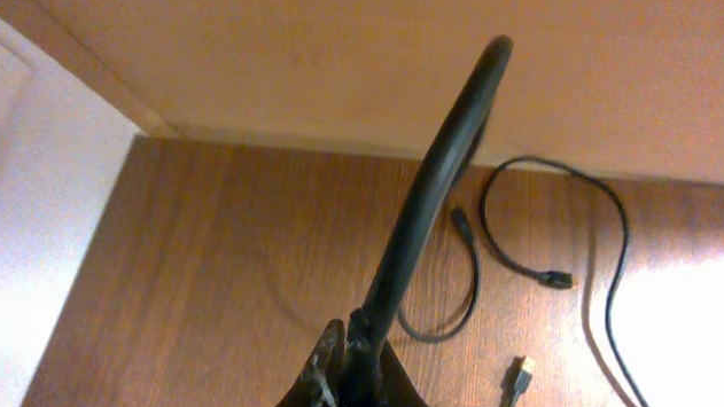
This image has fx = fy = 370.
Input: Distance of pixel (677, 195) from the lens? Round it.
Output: 39 centimeters
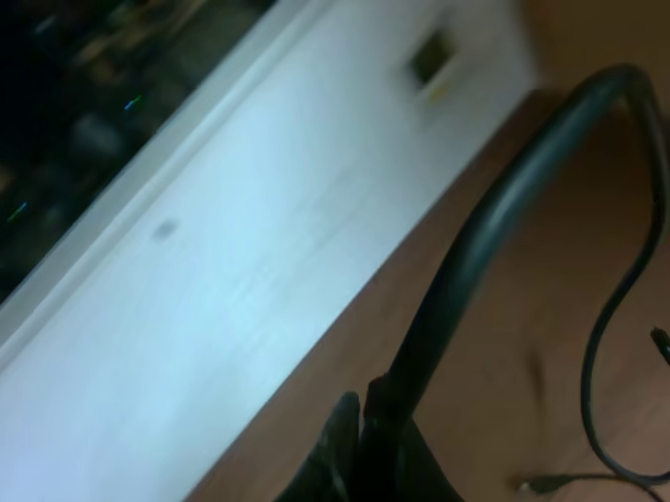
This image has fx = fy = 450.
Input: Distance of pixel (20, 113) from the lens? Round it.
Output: 153 centimeters
